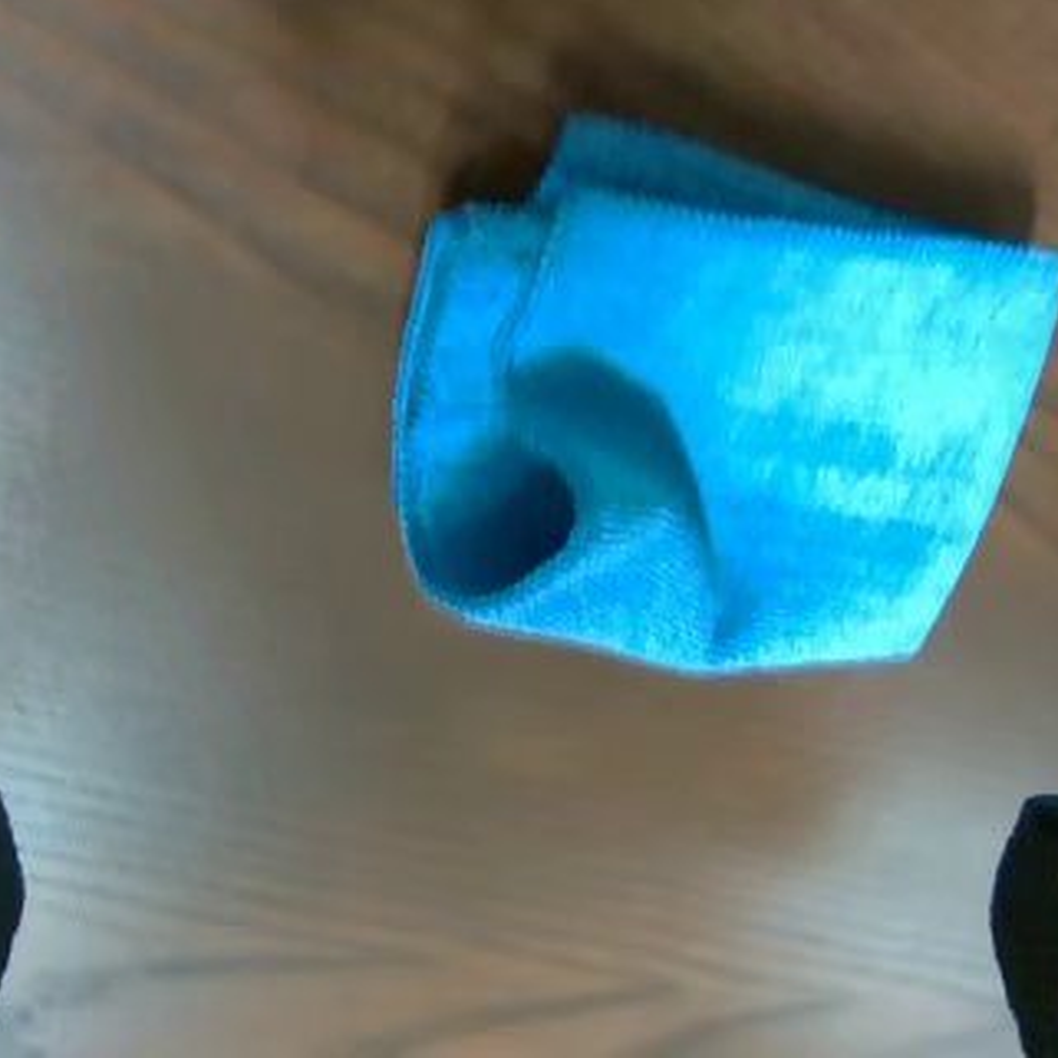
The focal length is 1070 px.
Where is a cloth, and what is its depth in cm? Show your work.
Position in the image: (726, 360)
Endpoints: (627, 655), (774, 176)
Apparent span = √((774 − 627)² + (655 − 176)²) = 501 px
Actual span ≈ 11.0 cm
Distance from the camera = focal length × actual span / apparent span = 1070 × 11.0 / 501 = 23.5 cm
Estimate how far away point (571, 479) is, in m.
0.22
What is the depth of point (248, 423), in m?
0.24
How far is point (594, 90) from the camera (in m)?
0.24
